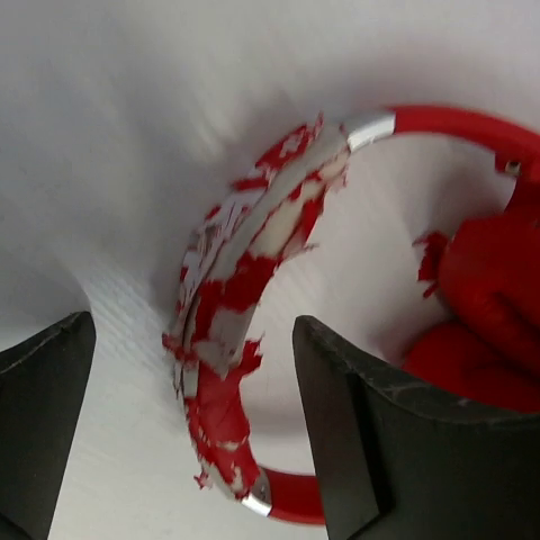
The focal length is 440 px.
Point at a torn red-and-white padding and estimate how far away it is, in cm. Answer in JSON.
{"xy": [262, 225], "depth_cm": 12.2}
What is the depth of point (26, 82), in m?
0.114
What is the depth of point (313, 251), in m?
0.167
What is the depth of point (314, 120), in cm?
14.2
